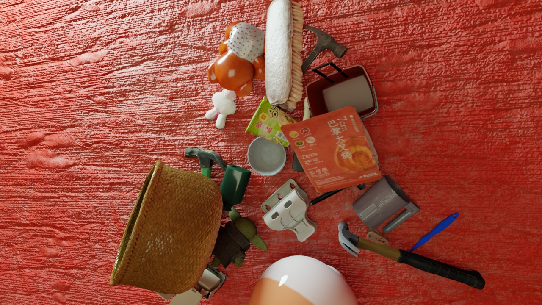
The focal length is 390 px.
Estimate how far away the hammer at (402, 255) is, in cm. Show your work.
Edge pixels: (338, 235), (483, 288)
True span across the view ≈ 34.9 cm
Apparent span = √((483 - 338)² + (288 - 235)²) = 154 px
Depth = focal length × true span / apparent span = 390 × 34.9 / 154 = 88.4 cm
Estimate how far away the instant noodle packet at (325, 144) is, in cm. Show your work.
Edge pixels: (298, 161), (368, 140)
True span across the view ≈ 16.2 cm
Apparent span = √((368 - 298)² + (161 - 140)²) = 73 px
Depth = focal length × true span / apparent span = 390 × 16.2 / 73 = 86.5 cm
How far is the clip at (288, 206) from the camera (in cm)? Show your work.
Edge pixels: (272, 194), (310, 236)
True span across the view ≈ 14.6 cm
Apparent span = √((310 - 272)² + (236 - 194)²) = 57 px
Depth = focal length × true span / apparent span = 390 × 14.6 / 57 = 99.9 cm
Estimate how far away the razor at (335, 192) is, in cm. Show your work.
Edge pixels: (310, 201), (364, 184)
True span across the view ≈ 14.2 cm
Apparent span = √((364 - 310)² + (201 - 184)²) = 57 px
Depth = focal length × true span / apparent span = 390 × 14.2 / 57 = 97.2 cm
